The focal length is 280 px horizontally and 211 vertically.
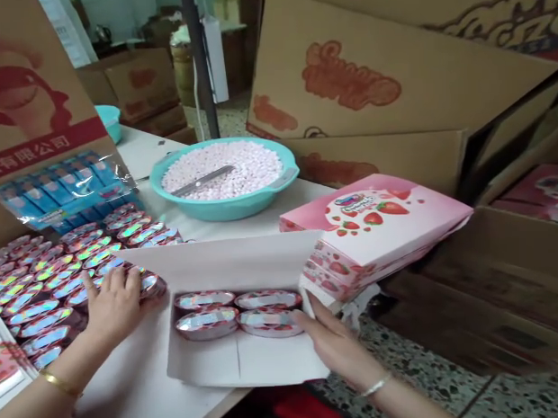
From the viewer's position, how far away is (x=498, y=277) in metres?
0.600

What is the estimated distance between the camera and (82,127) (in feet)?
1.650

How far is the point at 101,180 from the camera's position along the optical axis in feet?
1.682

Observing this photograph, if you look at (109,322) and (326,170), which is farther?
(326,170)

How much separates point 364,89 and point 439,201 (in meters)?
0.248

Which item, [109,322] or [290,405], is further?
[290,405]

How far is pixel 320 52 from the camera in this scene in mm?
507

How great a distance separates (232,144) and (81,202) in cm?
38.8

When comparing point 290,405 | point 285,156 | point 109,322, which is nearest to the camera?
point 109,322

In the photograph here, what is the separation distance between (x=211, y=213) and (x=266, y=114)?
310 millimetres

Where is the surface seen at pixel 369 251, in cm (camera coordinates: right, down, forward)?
(10.4, 7.1, 37.5)

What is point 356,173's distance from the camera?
2.121 feet

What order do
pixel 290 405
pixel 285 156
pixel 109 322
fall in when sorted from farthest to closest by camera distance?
1. pixel 285 156
2. pixel 290 405
3. pixel 109 322

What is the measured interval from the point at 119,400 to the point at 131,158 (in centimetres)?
84.5

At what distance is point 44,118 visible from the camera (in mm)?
442

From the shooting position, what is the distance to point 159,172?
24.63 inches

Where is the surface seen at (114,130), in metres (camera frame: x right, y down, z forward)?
(-0.520, -0.340, 0.863)

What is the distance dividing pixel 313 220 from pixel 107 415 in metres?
0.452

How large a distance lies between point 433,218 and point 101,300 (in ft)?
1.538

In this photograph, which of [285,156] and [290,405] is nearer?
[290,405]

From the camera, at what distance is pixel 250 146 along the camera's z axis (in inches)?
27.33

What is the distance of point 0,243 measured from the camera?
52.3 centimetres

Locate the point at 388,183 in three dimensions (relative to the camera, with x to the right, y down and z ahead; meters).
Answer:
(0.150, -0.044, 0.482)
